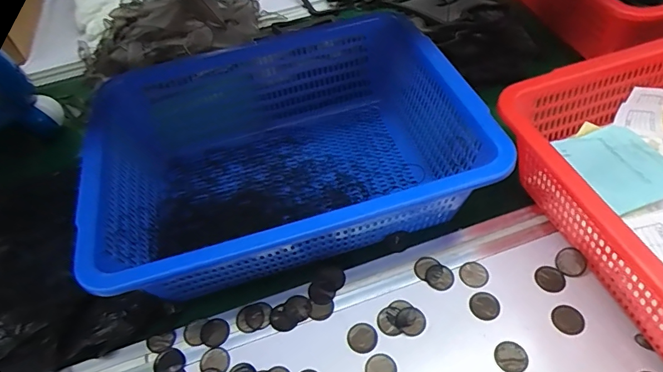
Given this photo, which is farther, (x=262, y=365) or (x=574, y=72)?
(x=574, y=72)

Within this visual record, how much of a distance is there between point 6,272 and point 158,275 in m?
0.261

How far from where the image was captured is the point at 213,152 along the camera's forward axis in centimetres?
57.1

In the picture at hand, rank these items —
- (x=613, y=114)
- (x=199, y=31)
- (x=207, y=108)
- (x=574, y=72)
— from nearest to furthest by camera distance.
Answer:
(x=574, y=72)
(x=613, y=114)
(x=207, y=108)
(x=199, y=31)

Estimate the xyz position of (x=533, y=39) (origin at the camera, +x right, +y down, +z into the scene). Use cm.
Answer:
(31.2, -22.8, 68.0)

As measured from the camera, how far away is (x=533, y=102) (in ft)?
1.453

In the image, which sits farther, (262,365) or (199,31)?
(199,31)

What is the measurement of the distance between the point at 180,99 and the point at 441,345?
0.414 meters

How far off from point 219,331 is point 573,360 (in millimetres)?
322

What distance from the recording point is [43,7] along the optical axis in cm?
71.1

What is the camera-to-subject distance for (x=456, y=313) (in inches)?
16.42

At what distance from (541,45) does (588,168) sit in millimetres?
307

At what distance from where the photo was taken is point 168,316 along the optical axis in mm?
436

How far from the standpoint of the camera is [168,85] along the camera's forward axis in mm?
527

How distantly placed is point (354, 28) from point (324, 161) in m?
0.172

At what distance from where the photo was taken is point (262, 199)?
510 mm

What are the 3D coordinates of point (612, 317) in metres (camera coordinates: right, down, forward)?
(0.256, 0.120, 0.401)

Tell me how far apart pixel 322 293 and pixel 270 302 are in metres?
0.052

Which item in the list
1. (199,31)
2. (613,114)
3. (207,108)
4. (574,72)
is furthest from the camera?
(199,31)

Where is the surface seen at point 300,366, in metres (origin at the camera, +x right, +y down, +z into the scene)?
(-0.028, 0.163, 0.396)

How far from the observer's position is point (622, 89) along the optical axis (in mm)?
472

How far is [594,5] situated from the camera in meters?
0.531

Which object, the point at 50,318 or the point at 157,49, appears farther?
the point at 157,49
